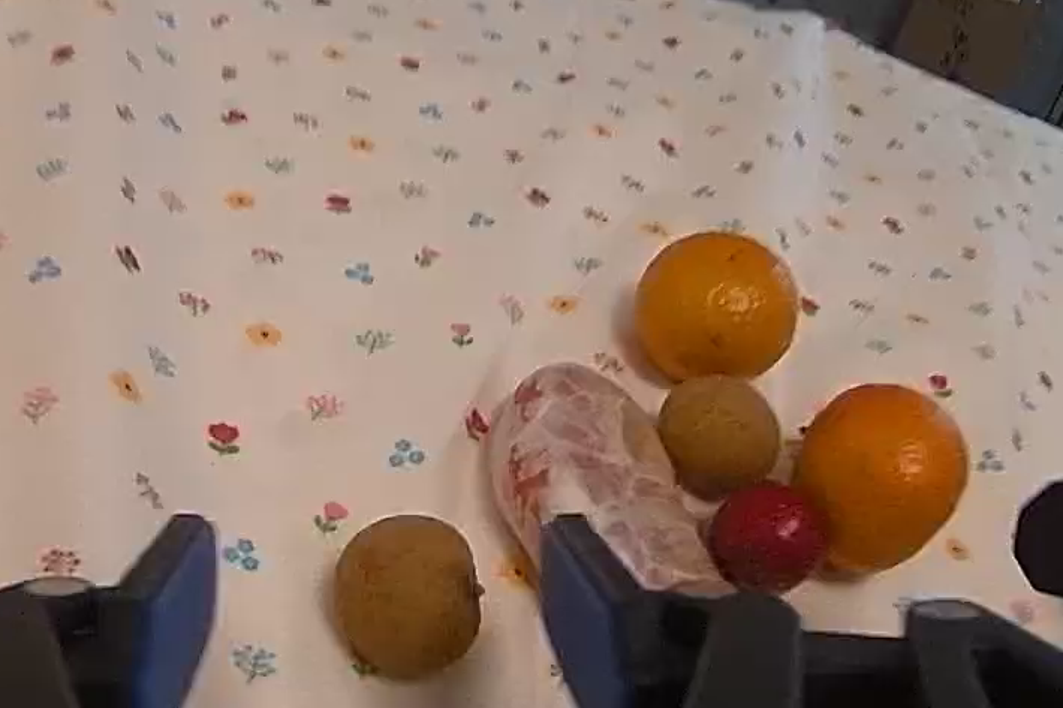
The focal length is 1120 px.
If the image is given a quarter turn counterclockwise, would the separate brown fruit at (407, 594) end up above or below the small brown fruit at (719, 433)?
1) below
2) above
1
If y grows downward from the top of the photo, does the small brown fruit at (719, 433) have a bigger y than the separate brown fruit at (407, 594)?
1) no
2) yes
1
If this picture were rotated 90 degrees clockwise, which of the small brown fruit at (719, 433) or the separate brown fruit at (407, 594) would be further left?
1) the separate brown fruit
2) the small brown fruit
1
Which side of the frame, left or right, is free of the small brown fruit at (719, 433)?
1) left
2) right
1
